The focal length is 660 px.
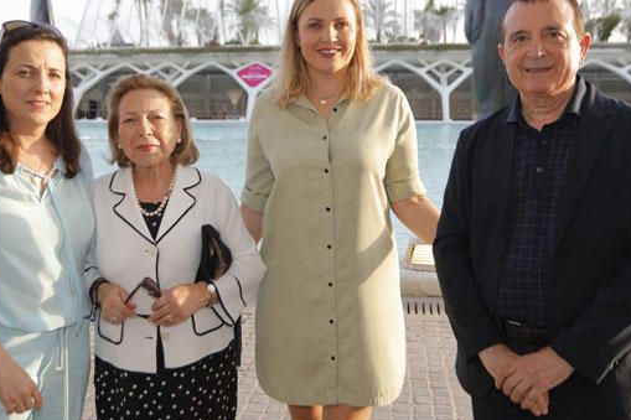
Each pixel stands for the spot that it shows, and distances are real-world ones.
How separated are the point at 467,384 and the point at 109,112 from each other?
4.47 ft

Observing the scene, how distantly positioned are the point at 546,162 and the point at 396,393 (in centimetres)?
93

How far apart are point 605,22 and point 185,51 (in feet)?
86.1

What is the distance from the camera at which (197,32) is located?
192 feet

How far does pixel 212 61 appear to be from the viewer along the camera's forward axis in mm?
39335

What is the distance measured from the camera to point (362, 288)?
216cm

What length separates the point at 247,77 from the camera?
132 feet

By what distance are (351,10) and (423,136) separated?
2548 cm

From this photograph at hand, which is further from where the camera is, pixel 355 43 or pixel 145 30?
pixel 145 30

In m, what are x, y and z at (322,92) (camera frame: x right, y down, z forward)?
(0.02, -0.40, 2.21)

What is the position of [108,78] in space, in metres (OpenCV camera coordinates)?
(-14.86, -9.43, 46.82)

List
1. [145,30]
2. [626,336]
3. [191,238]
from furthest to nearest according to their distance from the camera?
1. [145,30]
2. [191,238]
3. [626,336]

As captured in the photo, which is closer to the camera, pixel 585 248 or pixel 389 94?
pixel 585 248

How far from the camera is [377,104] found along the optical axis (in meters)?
2.18

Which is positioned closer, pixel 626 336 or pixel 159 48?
pixel 626 336

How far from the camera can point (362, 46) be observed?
218 centimetres

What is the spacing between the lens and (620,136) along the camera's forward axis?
1634 millimetres

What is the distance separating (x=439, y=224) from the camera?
6.50ft

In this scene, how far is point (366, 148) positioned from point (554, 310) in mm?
771

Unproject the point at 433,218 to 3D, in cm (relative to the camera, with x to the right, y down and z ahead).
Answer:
(40, 3, 229)

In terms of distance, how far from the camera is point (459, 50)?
122 feet

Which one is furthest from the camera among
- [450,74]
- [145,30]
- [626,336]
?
[145,30]

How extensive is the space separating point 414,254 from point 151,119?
4.19 meters
